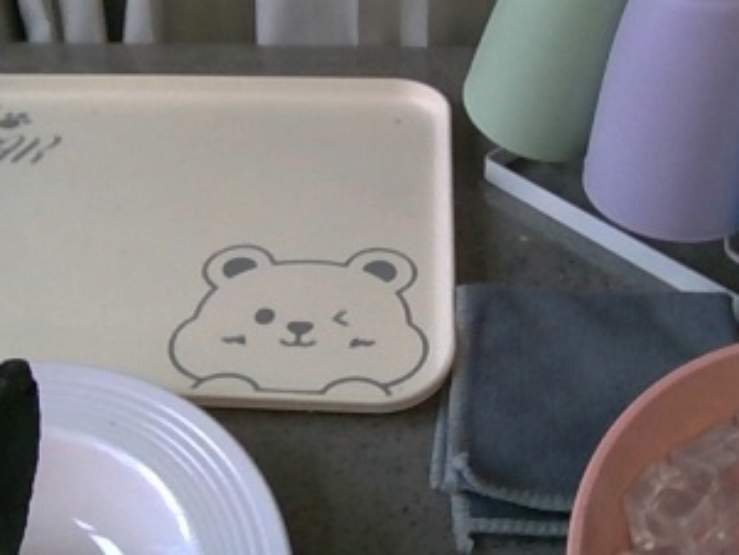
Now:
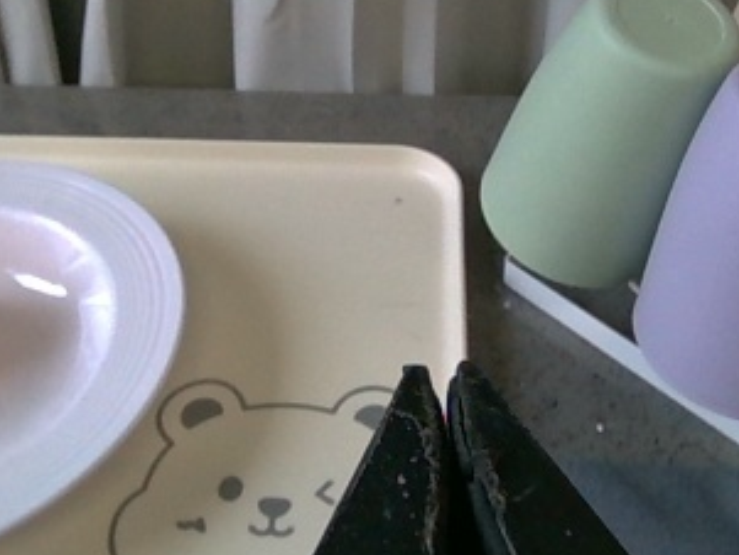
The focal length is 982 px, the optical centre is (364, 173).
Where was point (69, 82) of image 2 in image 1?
[114, 39]
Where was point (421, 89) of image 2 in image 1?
[416, 42]
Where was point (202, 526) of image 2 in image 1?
[243, 340]
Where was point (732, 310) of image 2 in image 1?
[651, 145]
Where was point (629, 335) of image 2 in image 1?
[583, 202]
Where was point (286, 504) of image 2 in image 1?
[309, 326]
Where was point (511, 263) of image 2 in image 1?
[490, 160]
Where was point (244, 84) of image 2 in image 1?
[264, 39]
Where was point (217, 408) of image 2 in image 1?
[252, 264]
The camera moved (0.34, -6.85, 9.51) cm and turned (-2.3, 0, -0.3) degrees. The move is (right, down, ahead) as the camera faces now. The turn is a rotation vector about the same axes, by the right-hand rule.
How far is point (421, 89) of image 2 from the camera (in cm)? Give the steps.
Same point in image 1: (416, 42)
Lens distortion: small
Corrected for the turn = (416, 42) rotated by (2.3, 0, 0.3) degrees = (417, 2)
Shift in y = 2 - 89 = -87 px
Pixels from centre = 2 - 173 = -171 px
Depth = (focal length * move down - pixels from centre * move ahead) / shift = (982 * (-6.85) - (-171) * 9.51) / (-87) = (-6726.7 - (-1626.21)) / (-87) = -5100.49 / (-87) = 58.6 cm
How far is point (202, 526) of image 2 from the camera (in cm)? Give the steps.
Same point in image 1: (243, 340)
Lens distortion: small
Corrected for the turn = (243, 340) rotated by (2.3, 0, 0.3) degrees = (243, 299)
Shift in y = 299 - 526 = -227 px
Pixels from centre = 299 - 173 = 126 px
Depth = (focal length * move down - pixels from centre * move ahead) / shift = (982 * (-6.85) - 126 * 9.51) / (-227) = (-6726.7 - 1198.26) / (-227) = -7924.96 / (-227) = 34.9 cm
